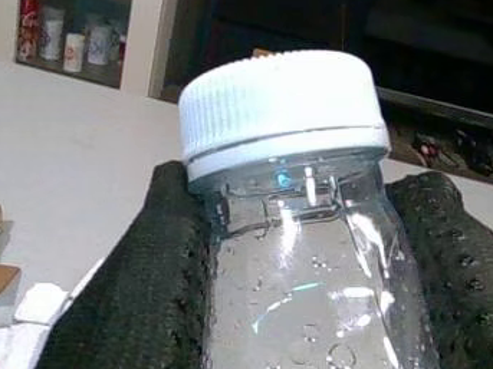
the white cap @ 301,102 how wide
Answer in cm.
1.4 cm
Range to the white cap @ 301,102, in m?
0.081 m
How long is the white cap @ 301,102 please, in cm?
3.0 cm
